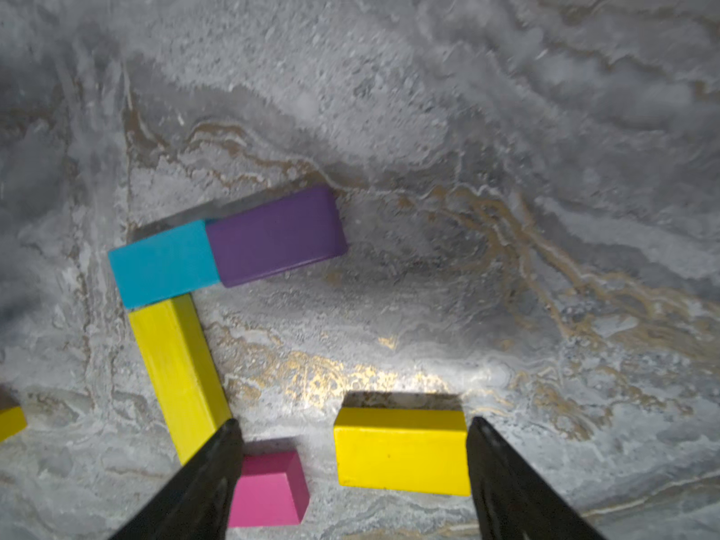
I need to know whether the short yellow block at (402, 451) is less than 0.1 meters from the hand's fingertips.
yes
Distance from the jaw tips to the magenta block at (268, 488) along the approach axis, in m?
0.029
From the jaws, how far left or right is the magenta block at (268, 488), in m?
0.047 left
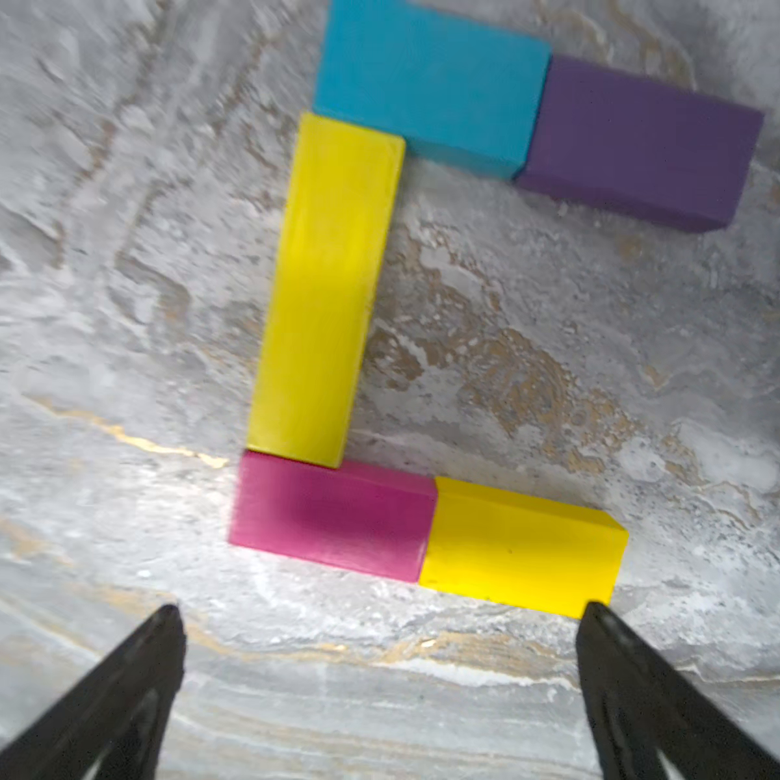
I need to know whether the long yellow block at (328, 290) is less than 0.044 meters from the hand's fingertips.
no
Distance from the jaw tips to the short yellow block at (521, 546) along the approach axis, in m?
0.038
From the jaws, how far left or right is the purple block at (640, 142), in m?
0.069 right
